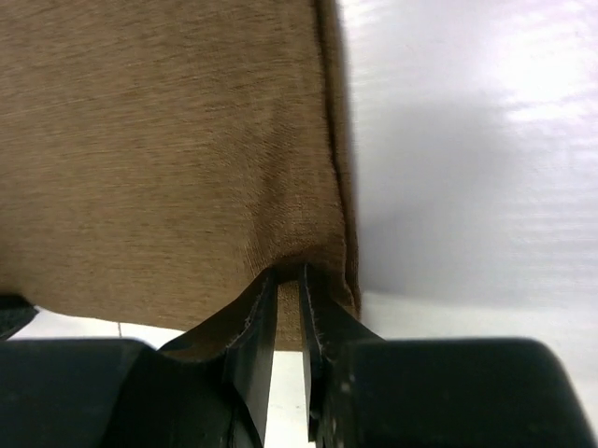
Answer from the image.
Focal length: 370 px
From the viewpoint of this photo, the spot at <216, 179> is 14 centimeters away.
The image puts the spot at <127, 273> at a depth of 18 centimeters.
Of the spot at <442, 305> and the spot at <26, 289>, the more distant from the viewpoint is the spot at <26, 289>.
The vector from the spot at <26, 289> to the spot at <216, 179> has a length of 17 centimeters.
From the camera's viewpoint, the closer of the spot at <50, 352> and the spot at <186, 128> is the spot at <50, 352>.
